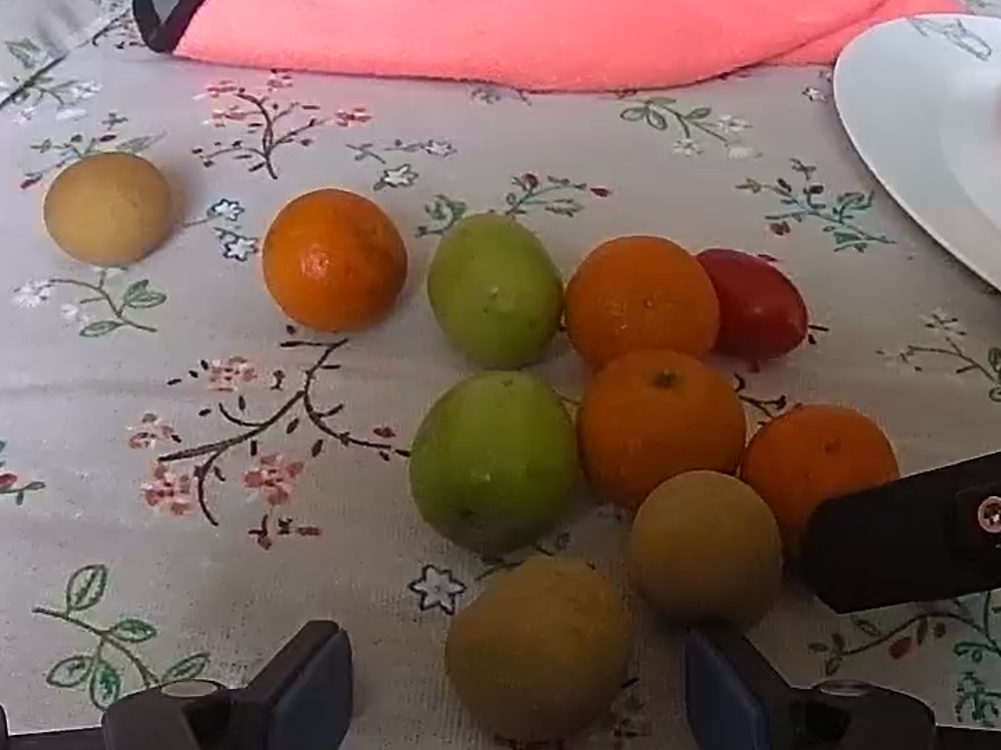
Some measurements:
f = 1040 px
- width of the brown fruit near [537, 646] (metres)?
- 0.031 m.
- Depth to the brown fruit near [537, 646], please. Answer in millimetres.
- 152 mm.
